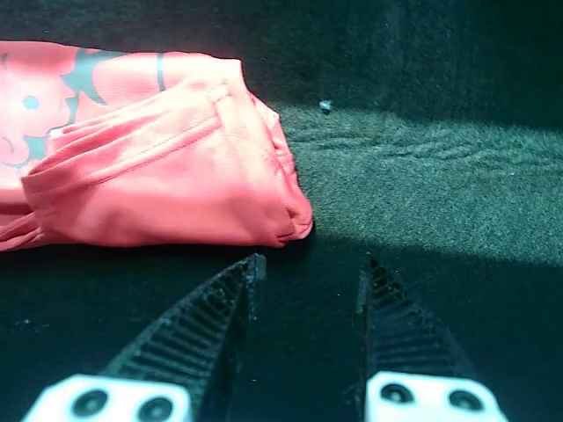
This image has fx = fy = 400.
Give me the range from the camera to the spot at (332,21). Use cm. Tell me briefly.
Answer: The depth at the spot at (332,21) is 25.9 centimeters.
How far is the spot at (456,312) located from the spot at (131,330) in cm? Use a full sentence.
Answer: The 3D distance between the spot at (456,312) and the spot at (131,330) comes to 21.3 centimeters.
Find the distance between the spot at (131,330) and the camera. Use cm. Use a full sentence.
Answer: From the lens, the spot at (131,330) is about 26.0 centimeters away.
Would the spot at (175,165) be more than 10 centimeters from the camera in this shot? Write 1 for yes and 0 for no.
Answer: 1
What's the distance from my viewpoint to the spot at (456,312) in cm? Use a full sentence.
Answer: Looking through the camera, the spot at (456,312) is about 26.3 centimeters away.
